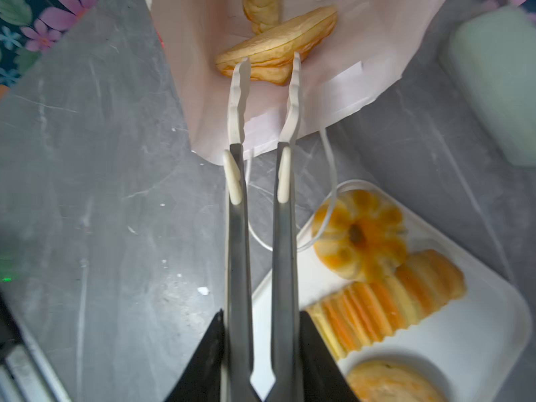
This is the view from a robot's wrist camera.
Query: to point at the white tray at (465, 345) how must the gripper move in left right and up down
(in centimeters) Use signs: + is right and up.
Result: [20.7, -14.2]
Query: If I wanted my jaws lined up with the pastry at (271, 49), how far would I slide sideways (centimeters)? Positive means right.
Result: 1.4
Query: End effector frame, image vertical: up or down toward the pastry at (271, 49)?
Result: up
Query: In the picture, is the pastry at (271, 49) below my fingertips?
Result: no
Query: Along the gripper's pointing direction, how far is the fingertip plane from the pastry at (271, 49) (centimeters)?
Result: 21.4
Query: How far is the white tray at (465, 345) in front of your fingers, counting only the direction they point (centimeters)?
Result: 7.4
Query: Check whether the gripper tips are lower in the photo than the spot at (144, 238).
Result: yes
